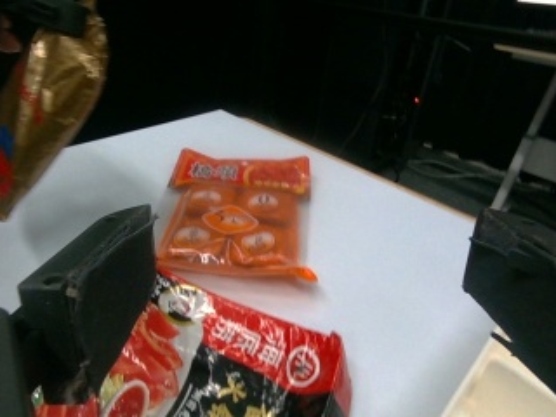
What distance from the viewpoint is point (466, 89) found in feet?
6.611

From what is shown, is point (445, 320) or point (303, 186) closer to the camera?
point (445, 320)

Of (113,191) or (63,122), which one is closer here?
(63,122)

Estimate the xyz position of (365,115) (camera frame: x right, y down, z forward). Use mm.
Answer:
(377, -400, 1629)

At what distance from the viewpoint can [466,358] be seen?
315mm

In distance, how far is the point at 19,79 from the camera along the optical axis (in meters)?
0.304

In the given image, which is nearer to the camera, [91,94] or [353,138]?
[91,94]

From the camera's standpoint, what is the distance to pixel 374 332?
1.081 feet

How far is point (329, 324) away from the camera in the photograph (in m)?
0.333

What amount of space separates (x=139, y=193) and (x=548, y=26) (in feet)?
5.845

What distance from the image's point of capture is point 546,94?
141.9 centimetres

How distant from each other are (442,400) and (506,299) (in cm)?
24.8

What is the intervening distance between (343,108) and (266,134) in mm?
1028

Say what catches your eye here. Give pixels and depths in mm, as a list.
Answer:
- noodle packet (252, 357): 278 mm

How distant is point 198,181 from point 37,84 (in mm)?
231

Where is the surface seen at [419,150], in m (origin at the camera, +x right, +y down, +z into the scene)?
(0.842, -0.347, 2.255)

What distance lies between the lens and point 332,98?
159.2cm

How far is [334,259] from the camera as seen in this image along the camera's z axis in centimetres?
40.6
